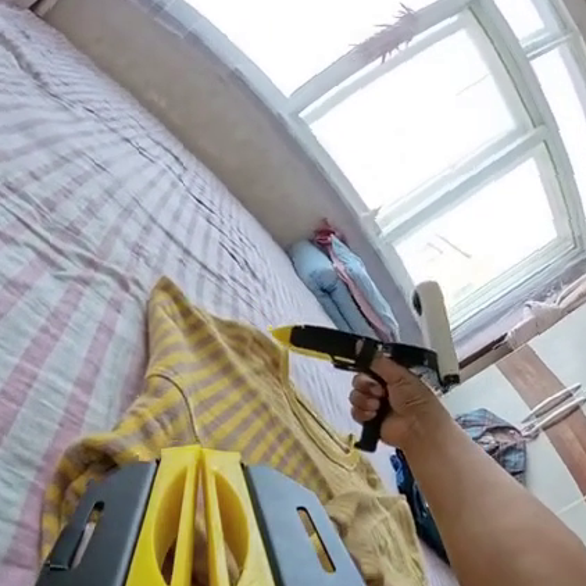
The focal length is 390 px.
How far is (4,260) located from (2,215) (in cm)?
6.2

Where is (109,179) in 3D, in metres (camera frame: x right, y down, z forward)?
(-0.244, -0.176, 0.527)

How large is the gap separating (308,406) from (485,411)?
5.669 feet

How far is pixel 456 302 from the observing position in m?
2.765

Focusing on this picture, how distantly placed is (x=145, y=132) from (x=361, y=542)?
1113 mm

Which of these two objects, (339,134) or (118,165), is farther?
(339,134)

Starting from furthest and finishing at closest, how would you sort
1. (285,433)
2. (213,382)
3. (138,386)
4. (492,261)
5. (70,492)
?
(492,261) → (285,433) → (213,382) → (138,386) → (70,492)

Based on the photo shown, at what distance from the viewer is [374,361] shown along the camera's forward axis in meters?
0.389

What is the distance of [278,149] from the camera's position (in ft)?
6.074

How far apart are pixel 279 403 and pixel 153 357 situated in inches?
9.12

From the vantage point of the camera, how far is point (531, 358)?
2.177 meters

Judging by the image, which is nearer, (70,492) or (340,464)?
(70,492)

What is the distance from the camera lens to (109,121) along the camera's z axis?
0.815m

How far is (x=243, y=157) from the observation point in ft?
5.922

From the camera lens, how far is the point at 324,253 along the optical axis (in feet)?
5.937

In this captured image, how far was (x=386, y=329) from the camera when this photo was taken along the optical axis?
67.39 inches

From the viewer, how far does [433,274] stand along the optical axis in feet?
8.620

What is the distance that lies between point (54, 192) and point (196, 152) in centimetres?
146.6

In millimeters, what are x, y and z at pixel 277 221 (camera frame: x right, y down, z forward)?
(-66, -340, 1929)

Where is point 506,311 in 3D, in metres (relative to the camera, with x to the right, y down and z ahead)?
(1.490, 0.021, 2.664)

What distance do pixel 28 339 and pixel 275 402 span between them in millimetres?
313

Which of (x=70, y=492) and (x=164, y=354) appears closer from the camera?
(x=70, y=492)

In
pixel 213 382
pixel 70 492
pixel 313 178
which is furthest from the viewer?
pixel 313 178
